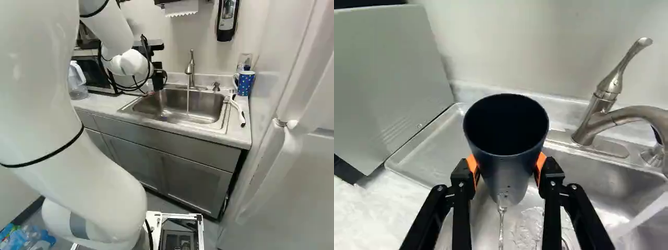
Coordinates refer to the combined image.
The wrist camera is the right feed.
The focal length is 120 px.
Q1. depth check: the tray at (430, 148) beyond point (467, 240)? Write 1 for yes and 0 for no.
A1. 1

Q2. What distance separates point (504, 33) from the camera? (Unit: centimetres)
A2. 35.8 centimetres

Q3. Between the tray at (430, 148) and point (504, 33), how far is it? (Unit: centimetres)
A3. 40.5 centimetres

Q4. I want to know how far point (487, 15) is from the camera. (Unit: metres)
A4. 0.344 metres

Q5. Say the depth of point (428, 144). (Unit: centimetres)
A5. 38.1 centimetres

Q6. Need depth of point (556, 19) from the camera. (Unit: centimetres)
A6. 30.5 centimetres

